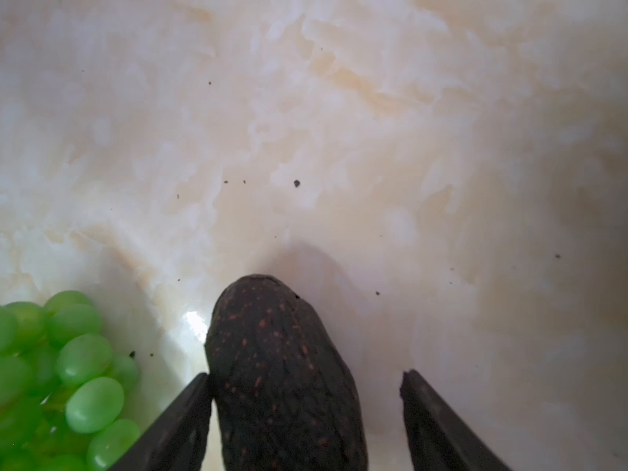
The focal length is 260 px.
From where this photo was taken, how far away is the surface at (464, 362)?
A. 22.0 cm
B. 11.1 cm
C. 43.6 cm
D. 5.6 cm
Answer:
B
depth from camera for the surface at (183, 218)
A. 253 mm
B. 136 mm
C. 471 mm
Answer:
B
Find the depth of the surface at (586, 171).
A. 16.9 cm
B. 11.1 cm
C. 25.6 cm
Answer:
B
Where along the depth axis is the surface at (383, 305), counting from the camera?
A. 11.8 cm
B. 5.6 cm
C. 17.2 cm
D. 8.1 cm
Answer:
A
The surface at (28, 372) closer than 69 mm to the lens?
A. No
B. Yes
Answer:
A
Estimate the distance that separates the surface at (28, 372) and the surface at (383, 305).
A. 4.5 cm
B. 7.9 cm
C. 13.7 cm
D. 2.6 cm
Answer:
C
